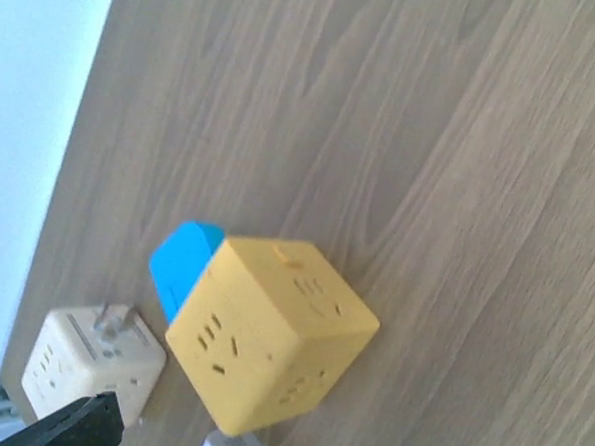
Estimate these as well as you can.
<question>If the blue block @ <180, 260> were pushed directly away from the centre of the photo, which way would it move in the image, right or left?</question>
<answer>left</answer>
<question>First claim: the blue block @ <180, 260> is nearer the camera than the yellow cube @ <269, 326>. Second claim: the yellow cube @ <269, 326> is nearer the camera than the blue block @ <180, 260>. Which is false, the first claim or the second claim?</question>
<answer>the first claim</answer>
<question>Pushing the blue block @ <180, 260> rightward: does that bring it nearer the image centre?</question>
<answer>yes</answer>
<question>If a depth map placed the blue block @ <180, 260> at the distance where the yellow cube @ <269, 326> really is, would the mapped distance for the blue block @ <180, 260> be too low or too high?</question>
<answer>too low</answer>
